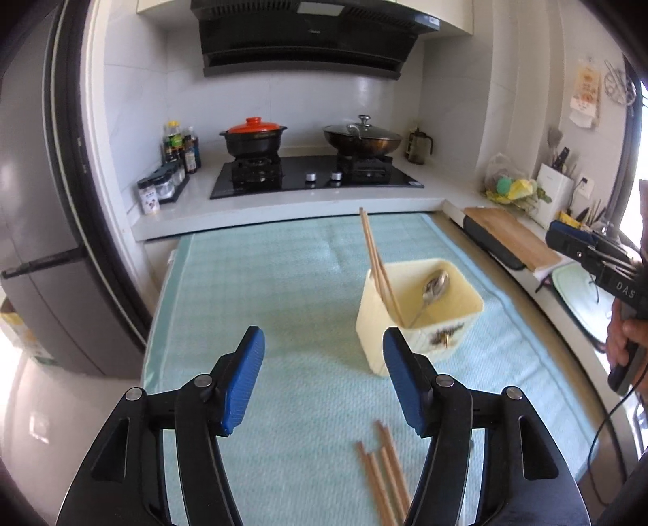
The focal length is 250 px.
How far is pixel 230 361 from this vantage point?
0.089 m

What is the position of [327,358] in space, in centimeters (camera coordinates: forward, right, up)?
(38.2, 0.9, -14.4)

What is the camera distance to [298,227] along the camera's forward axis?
0.681 m

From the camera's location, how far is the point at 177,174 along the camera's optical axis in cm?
75.2

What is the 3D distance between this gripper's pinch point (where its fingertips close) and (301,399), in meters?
0.251

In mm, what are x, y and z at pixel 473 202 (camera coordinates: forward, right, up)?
(792, 567, 247)

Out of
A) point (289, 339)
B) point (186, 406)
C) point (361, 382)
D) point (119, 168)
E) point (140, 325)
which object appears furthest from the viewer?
point (140, 325)

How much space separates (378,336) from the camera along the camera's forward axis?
1.082 ft

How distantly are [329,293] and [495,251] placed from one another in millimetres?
494

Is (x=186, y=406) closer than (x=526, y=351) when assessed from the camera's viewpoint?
Yes

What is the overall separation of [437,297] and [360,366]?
0.582 ft

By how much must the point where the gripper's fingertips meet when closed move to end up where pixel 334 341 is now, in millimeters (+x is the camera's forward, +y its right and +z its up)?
(279, 22, -89)

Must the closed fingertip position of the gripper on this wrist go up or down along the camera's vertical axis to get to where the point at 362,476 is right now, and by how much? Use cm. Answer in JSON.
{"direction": "down", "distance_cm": 23.3}

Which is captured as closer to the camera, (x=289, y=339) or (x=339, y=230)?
(x=289, y=339)

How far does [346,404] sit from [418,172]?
1.010 m

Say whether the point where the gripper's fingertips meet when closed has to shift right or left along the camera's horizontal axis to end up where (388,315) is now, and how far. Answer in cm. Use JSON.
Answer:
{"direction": "right", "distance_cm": 8.1}

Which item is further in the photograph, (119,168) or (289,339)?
(119,168)

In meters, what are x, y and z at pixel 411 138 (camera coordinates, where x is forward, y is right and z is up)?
(1.111, 0.461, 0.671)

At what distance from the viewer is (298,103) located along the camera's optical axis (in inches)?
38.44

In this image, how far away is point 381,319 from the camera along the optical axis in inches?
12.47

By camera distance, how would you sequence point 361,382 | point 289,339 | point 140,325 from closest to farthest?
point 361,382 → point 289,339 → point 140,325

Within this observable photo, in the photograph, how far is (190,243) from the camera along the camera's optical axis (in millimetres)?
610

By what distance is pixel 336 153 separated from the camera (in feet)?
3.764

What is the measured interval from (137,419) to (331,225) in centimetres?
66.8

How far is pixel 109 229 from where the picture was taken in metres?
0.494

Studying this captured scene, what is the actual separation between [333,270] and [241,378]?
475 mm

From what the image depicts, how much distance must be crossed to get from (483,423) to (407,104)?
1.416 meters
